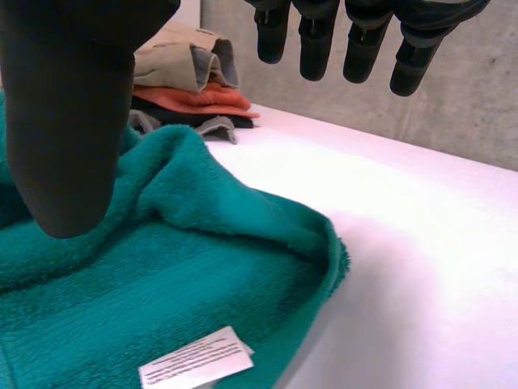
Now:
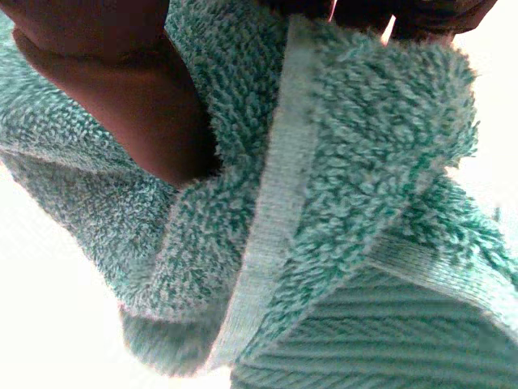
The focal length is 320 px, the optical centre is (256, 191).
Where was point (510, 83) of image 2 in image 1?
out of view
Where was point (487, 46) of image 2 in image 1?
out of view
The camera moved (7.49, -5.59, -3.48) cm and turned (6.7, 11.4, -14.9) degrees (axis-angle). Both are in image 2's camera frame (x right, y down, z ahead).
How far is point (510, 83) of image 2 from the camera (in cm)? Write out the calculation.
In image 1: out of view, so can't triangulate
Depth by eye ≈ 47.8 cm
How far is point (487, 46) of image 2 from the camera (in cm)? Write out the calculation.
In image 1: out of view, so can't triangulate
Depth by eye ≈ 49.3 cm
